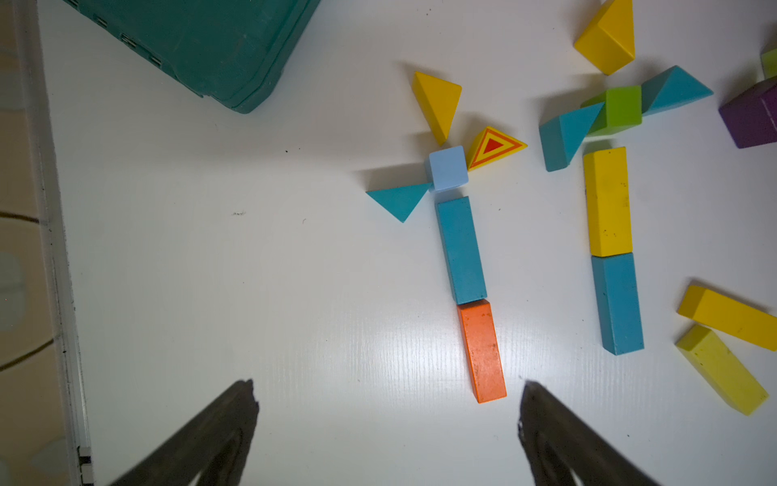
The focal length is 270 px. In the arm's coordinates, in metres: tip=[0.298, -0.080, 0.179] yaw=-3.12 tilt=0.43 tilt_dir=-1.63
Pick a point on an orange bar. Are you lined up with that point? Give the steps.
Orange bar: at (476, 318)
Spot straight below the gripper: (382, 289)
Offset right in the image: about 0.088 m
Offset up in the image: about -0.023 m
Image right, in the arm's axes = (cos(yaw), sin(yaw)) = (cos(-3.12), sin(-3.12)) = (-1.000, -0.022)
Image up, in the arm's axes = (-sin(yaw), cos(yaw)) = (0.022, -1.000)
Move = offset right * image right + offset up * image up = 0.088 * (-1.000, -0.022) + (-0.023) * (0.022, -1.000) = (-0.089, 0.021) m
New position = tip + move = (0.298, -0.080) + (-0.089, 0.021) = (0.209, -0.059) m
Distance to move = sqrt((-0.089)^2 + 0.021^2) = 0.091 m
Lined up (within 0.02 m)? 0.091 >= 0.02, so no
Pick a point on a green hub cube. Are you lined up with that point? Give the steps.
Green hub cube: at (619, 117)
Spot straight below the gripper: (382, 289)
Offset right in the image: about 0.198 m
Offset up in the image: about 0.142 m
Image right, in the arm's axes = (cos(yaw), sin(yaw)) = (cos(-3.12), sin(-3.12)) = (-1.000, -0.022)
Image up, in the arm's axes = (-sin(yaw), cos(yaw)) = (0.022, -1.000)
Move = offset right * image right + offset up * image up = 0.198 * (-1.000, -0.022) + 0.142 * (0.022, -1.000) = (-0.195, -0.146) m
New position = tip + move = (0.298, -0.080) + (-0.195, -0.146) = (0.103, -0.226) m
Distance to move = sqrt((-0.195)^2 + (-0.146)^2) = 0.244 m
Lined up (within 0.02 m)? 0.244 >= 0.02, so no
